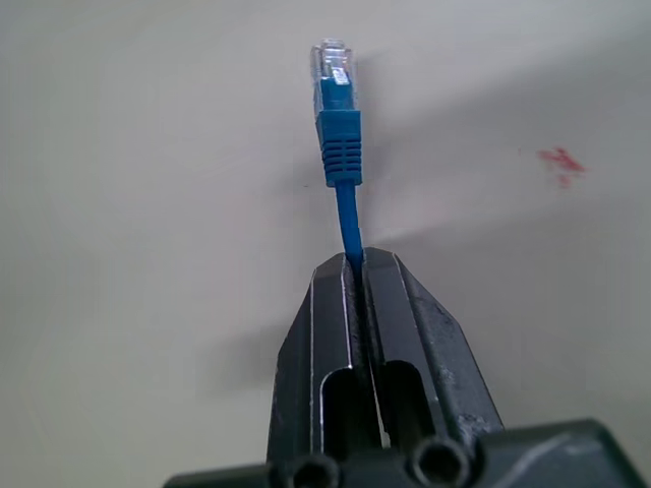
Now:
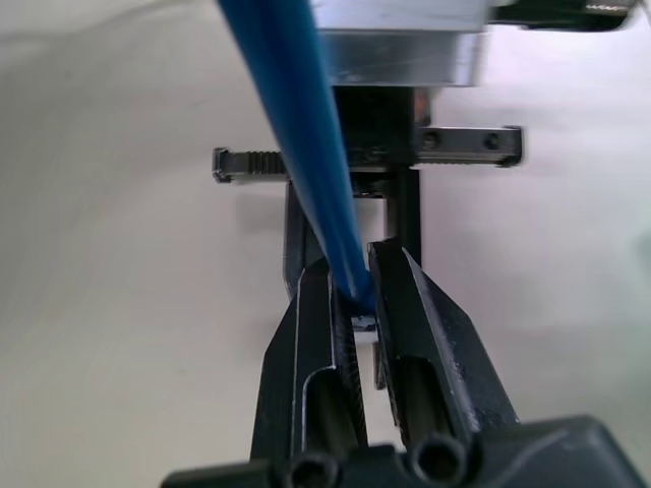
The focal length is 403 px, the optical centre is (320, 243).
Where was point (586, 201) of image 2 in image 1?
out of view
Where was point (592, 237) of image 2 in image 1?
out of view
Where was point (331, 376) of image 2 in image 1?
on the gripper
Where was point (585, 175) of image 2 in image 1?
out of view
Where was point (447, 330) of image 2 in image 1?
on the gripper
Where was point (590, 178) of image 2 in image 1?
out of view
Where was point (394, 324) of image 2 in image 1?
on the gripper
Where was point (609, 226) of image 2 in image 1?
out of view
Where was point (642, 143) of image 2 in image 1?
out of view
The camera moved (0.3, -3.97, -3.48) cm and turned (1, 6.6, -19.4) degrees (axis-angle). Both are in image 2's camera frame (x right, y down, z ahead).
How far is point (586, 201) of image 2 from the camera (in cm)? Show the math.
In image 1: out of view, so can't triangulate
Depth ~ 19.2 cm
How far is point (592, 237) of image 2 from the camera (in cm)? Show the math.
In image 1: out of view, so can't triangulate
Depth ~ 18.7 cm
